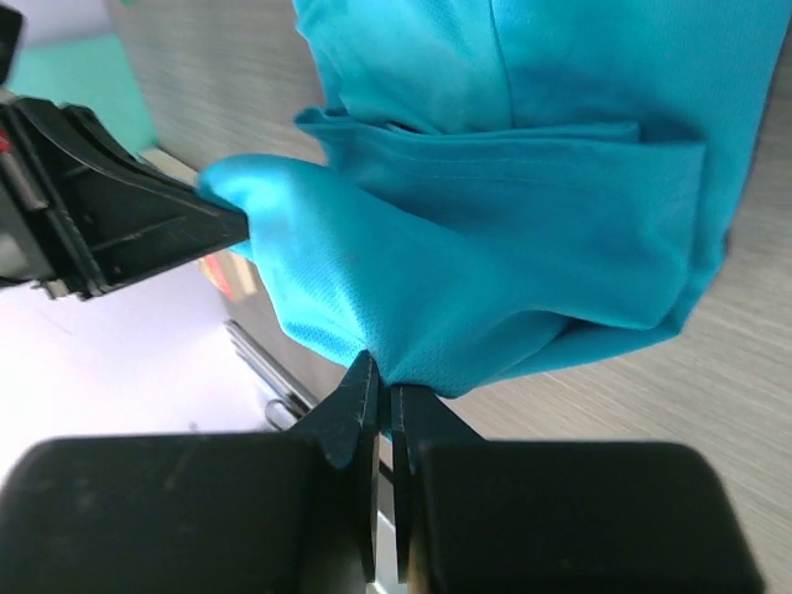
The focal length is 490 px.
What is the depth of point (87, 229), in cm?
24.6
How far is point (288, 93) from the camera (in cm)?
33.6
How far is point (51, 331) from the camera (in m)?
0.680
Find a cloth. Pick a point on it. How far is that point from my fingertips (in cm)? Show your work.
Where the fingertips would meet: at (388, 355), depth ≈ 14.9 cm
Cloth: at (517, 209), depth ≈ 19.7 cm
Ahead = object depth − fingertip depth = 19.7 − 14.9 = 4.8 cm
Right of the fingertips ≈ 5.2 cm
Down from the fingertips ≈ -5.3 cm
Straight-line distance = √(ahead² + right² + down²) = √(4.8² + 5.2² + (-5.3)²) = 8.8 cm
